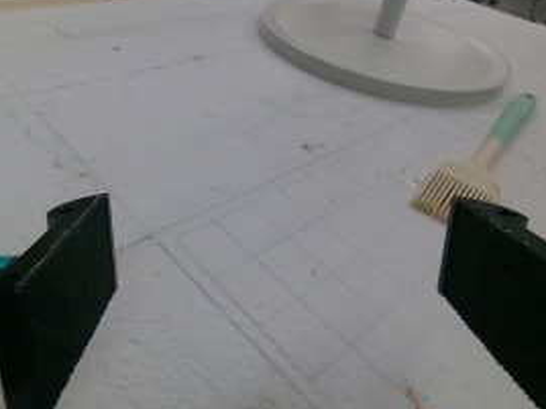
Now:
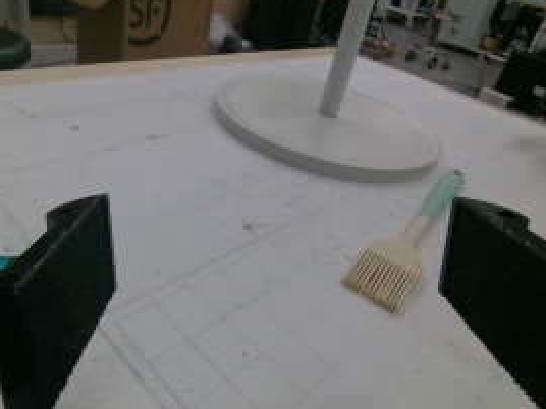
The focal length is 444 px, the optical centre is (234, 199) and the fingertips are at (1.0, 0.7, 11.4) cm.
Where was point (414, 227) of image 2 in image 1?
[485, 150]
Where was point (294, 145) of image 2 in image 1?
[350, 66]
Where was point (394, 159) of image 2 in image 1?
[458, 82]
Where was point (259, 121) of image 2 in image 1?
[312, 42]
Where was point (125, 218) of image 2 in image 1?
[175, 137]
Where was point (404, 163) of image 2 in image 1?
[470, 86]
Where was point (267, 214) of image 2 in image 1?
[326, 135]
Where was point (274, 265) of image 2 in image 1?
[337, 185]
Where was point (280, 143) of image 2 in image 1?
[335, 64]
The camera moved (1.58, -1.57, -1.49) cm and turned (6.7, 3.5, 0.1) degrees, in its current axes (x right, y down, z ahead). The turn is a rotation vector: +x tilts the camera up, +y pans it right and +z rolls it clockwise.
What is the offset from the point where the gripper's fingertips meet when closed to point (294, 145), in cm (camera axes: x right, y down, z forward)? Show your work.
In image 1: (350, 66)
Lens distortion: small
Without the rotation = (350, 66) rotated by (-6.7, -3.5, -0.1) degrees = (319, 122)
Shift in x = 319 - 294 = 25 px
Pixels from centre = 319 - 234 = 85 px
Depth = (focal length * move right - pixels from centre * move ahead) / shift = (444 * 1.58 - 85 * (-1.49)) / 25 = (701.52 - (-126.65)) / 25 = 828.17 / 25 = 33.1 cm
Right of the camera = (x - centre x) * depth / focal length = (294 - 234) * 33.1 / 444 = 4.5 cm
Down from the camera = (y - centre y) * depth / focal length = (145 - 199) * 33.1 / 444 = -4.0 cm
From the fingertips = (right, down, depth) - fingertips = (4.5, -4.0, 33.1) - (1.0, 0.7, 11.4) = (3.5, -4.7, 21.7) cm
Between the fingers? no
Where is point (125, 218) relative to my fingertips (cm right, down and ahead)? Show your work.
In image 1: (175, 137)
Lens distortion: small
Without the rotation = (175, 137) rotated by (-6.7, -3.5, -0.1) degrees = (148, 189)
Shift in y = 189 - 218 = -29 px
Pixels from centre = 189 - 199 = -10 px
Depth = (focal length * move down - pixels from centre * move ahead) / shift = (444 * (-1.57) - (-10) * (-1.49)) / (-29) = (-697.08 - 14.9) / (-29) = -711.98 / (-29) = 24.6 cm
Right of the camera = (x - centre x) * depth / focal length = (125 - 234) * 24.6 / 444 = -6.0 cm
Down from the camera = (y - centre y) * depth / focal length = (218 - 199) * 24.6 / 444 = 1.1 cm
From the fingertips = (right, down, depth) - fingertips = (-6.0, 1.1, 24.6) - (1.0, 0.7, 11.4) = (-7.0, 0.4, 13.2) cm
Between the fingers? no
